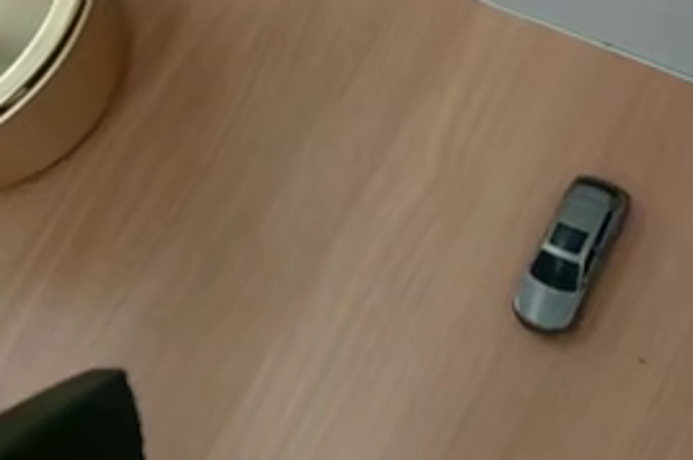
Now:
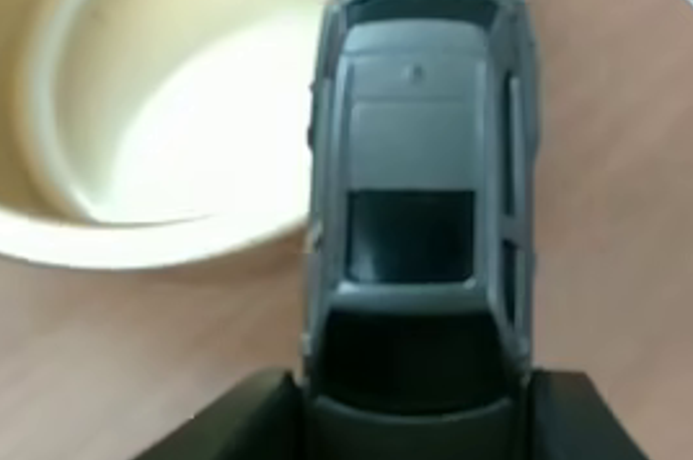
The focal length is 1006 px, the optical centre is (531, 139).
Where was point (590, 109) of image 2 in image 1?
[233, 6]
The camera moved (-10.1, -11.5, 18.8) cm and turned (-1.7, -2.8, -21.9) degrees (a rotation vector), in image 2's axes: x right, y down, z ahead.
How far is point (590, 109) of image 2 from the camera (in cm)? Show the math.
Same point in image 1: (233, 6)
Lens distortion: small
Without the rotation = (233, 6) rotated by (1.7, 2.8, 21.9) degrees = (359, -114)
Disparity in x = 359 - 590 = -231 px
Pixels from centre = 359 - 531 = -172 px
Depth = (focal length * move right - pixels from centre * move ahead) / disparity = (1006 * (-10.1) - (-172) * 18.8) / (-231) = (-10160.6 - (-3233.6)) / (-231) = -6927 / (-231) = 30.0 cm
